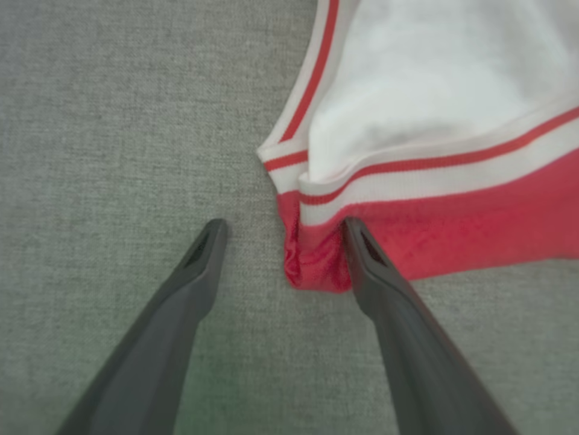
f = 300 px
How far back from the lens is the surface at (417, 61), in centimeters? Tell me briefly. In this image, the depth of the surface at (417, 61) is roughly 10.2 cm.
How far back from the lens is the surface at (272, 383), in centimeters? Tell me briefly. In this image, the depth of the surface at (272, 383) is roughly 9.5 cm.
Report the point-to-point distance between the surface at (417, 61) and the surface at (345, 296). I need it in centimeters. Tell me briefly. From the surface at (417, 61) to the surface at (345, 296) it is 8.4 cm.
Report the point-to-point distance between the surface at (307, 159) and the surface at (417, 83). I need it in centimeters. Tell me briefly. Straight-line distance, the surface at (307, 159) to the surface at (417, 83): 4.7 cm.
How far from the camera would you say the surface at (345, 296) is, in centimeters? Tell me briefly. From the lens, the surface at (345, 296) is about 9.9 cm away.
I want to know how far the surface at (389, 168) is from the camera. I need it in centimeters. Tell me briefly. Measured from the camera, the surface at (389, 168) is 9.7 cm away.
